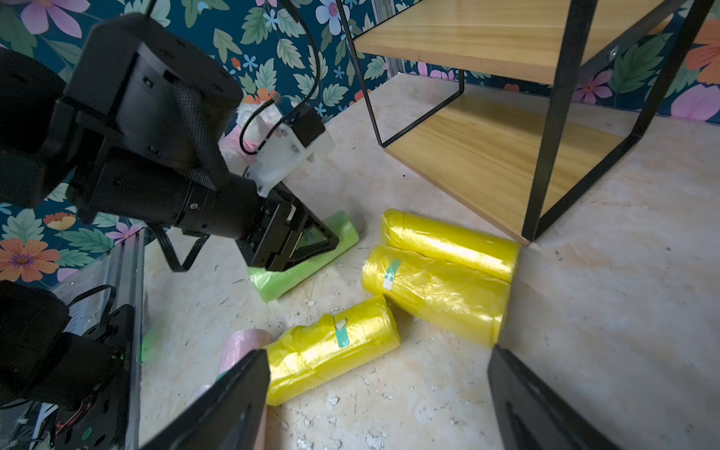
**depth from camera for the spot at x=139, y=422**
0.278 m

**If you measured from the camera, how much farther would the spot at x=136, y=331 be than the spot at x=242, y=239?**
0.135 m

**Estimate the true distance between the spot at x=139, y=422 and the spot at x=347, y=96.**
0.703 m

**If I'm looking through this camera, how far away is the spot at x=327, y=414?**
0.229 m

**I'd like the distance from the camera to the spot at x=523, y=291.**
0.248 m

